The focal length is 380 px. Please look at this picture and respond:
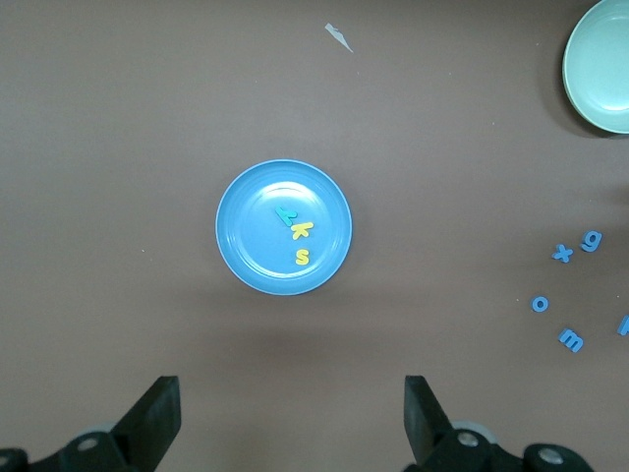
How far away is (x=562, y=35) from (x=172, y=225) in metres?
0.646

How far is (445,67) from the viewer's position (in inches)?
22.04

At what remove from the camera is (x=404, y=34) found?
21.78 inches

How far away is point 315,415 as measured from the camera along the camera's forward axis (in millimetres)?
608

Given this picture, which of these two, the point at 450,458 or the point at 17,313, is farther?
the point at 17,313

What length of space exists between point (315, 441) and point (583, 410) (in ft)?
1.451

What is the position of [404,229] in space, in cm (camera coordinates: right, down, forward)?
(13.3, -1.6, 58.3)

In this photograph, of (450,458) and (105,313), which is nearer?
(450,458)

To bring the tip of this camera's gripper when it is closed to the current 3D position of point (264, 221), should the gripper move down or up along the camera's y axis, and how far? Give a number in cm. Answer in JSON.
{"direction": "up", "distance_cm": 9.0}

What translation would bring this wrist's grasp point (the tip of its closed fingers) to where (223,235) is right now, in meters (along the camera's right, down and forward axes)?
(-0.126, -0.069, 0.390)

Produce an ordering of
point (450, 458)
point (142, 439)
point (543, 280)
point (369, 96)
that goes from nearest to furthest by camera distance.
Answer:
point (450, 458), point (142, 439), point (369, 96), point (543, 280)

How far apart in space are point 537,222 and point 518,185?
0.066 meters

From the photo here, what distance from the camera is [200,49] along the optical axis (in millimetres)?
547

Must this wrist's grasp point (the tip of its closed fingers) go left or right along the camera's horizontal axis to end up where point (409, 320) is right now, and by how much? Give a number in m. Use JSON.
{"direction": "right", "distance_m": 0.154}

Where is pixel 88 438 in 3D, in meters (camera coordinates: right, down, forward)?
(-0.063, 0.055, 0.104)

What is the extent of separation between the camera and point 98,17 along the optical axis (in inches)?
21.18

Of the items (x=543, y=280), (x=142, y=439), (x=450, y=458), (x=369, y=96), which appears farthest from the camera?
(x=543, y=280)

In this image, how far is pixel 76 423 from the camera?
59.7 cm

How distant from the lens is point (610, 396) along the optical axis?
0.621 metres

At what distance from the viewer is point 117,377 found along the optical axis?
592 millimetres

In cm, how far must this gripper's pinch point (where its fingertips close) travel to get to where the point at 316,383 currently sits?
46.9

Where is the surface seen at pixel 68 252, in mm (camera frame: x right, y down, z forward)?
(-377, 18, 571)

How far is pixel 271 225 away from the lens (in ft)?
1.863

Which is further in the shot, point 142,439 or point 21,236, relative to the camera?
point 21,236

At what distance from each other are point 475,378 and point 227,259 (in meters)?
0.435

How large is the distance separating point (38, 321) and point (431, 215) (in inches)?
24.59

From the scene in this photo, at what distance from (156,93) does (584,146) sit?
64.7 cm
